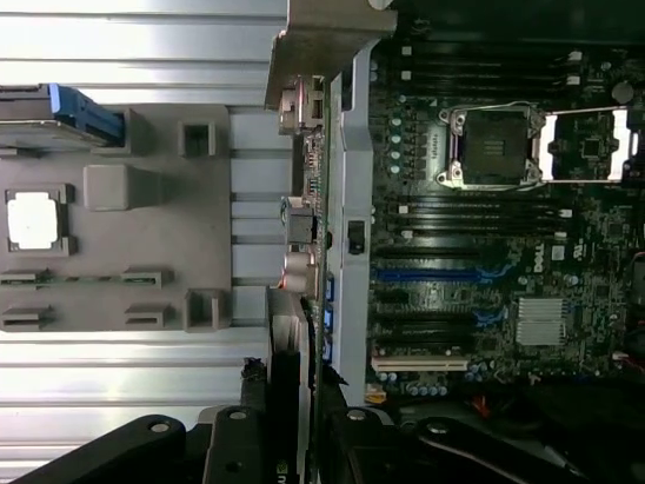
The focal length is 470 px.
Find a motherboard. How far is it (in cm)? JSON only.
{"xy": [507, 226], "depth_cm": 42.1}
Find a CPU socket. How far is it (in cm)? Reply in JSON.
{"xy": [494, 139], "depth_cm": 41.2}
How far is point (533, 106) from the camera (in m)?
0.409
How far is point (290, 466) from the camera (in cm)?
12.6
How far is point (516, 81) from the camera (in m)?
0.407
